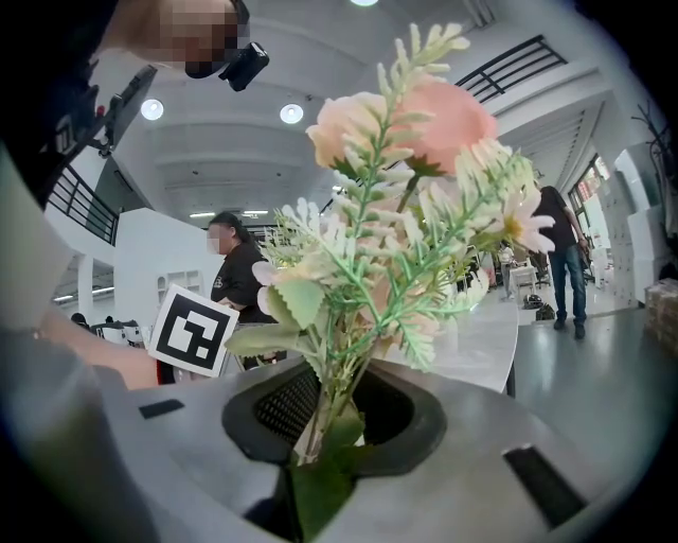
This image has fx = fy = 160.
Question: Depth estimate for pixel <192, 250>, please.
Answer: 248 centimetres.

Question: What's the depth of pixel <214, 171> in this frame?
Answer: 369 centimetres.

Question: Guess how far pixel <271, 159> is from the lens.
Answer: 426 centimetres.

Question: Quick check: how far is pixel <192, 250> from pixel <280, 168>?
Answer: 394 centimetres.

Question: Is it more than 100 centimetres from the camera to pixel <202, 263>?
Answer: Yes.

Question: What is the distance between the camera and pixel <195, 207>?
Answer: 446 centimetres.

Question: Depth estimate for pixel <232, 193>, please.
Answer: 477 centimetres.

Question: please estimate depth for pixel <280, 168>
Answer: 466 centimetres.

